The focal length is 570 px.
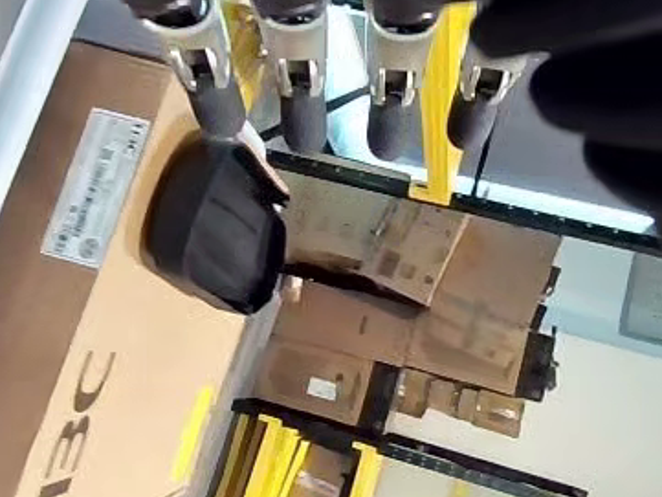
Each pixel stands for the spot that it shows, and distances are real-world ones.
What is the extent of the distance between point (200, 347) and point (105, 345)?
6.58 inches

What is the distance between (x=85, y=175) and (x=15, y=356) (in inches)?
4.97

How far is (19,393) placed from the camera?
1.258 feet

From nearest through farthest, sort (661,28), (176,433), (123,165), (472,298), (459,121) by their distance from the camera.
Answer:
(661,28), (459,121), (123,165), (176,433), (472,298)

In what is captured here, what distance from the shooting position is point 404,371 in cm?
201.0

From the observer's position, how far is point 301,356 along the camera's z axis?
6.760ft

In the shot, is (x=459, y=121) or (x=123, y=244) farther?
(x=123, y=244)

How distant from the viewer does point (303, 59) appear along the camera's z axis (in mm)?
142

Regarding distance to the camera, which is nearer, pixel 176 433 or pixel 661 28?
pixel 661 28

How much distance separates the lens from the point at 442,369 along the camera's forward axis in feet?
6.50

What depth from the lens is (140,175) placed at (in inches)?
15.61

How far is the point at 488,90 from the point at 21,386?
36.4cm

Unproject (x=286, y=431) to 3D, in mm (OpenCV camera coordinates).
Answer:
(-150, 634, 1961)

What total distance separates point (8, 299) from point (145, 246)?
9.2cm

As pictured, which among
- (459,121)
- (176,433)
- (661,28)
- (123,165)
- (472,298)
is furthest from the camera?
(472,298)

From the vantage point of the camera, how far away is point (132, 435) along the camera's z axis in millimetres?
514

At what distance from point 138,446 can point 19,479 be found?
15.7 centimetres

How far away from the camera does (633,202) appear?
0.07 m

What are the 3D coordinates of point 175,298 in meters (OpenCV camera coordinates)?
(-0.133, 0.043, 0.500)

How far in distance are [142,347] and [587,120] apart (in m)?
0.46

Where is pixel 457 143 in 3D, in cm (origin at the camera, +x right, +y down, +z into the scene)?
(3.8, -3.1, 16.8)

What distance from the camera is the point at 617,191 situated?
0.242 feet
